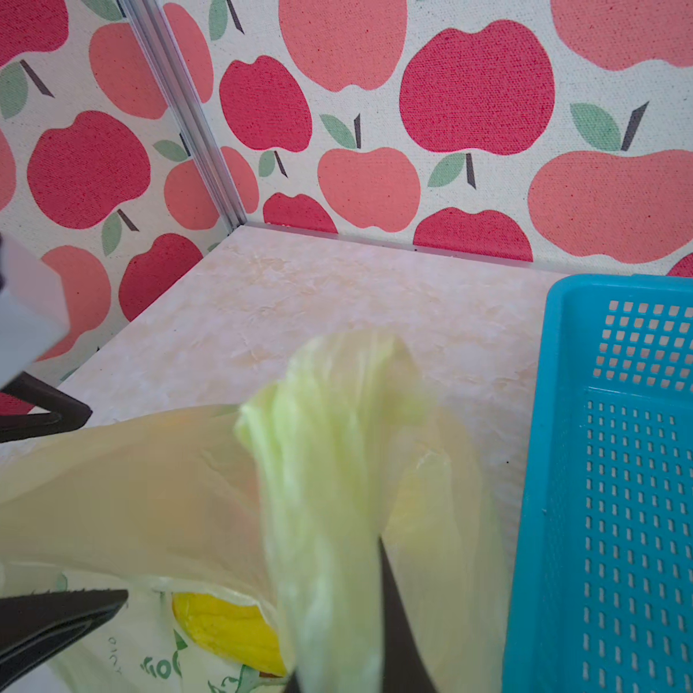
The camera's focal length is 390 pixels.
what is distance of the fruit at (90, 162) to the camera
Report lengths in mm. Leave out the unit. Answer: 594
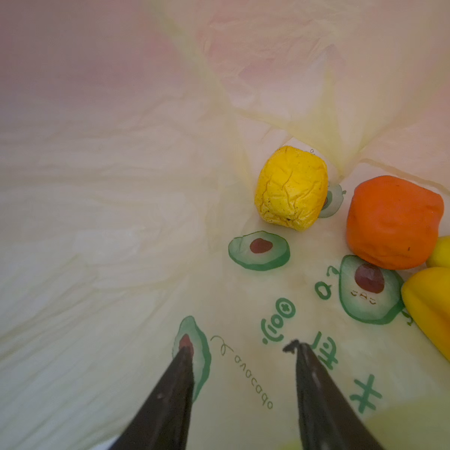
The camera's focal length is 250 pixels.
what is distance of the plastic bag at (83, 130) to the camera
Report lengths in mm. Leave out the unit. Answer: 342
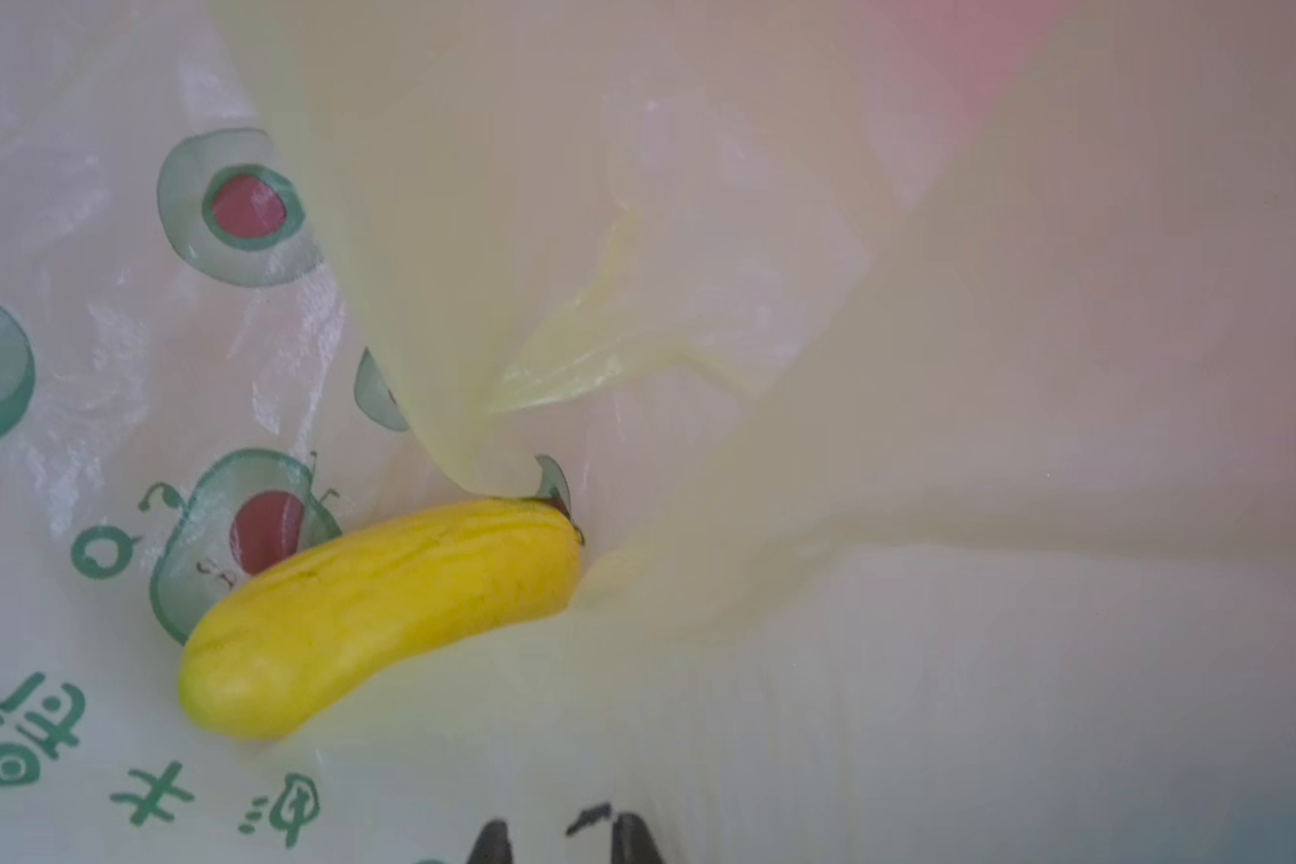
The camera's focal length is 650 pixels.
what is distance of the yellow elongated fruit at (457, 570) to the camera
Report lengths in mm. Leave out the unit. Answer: 201
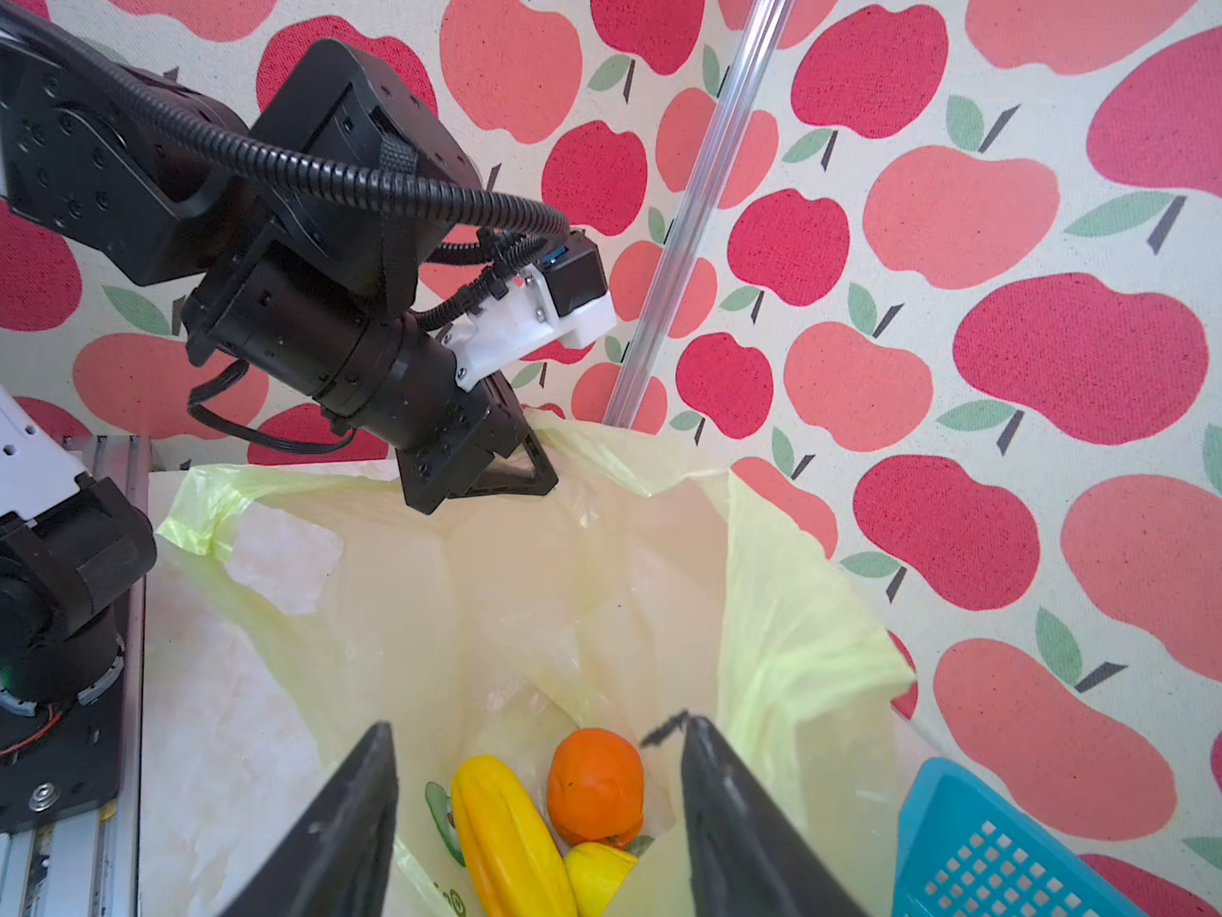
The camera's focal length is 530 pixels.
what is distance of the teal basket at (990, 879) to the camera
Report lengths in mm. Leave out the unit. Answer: 411
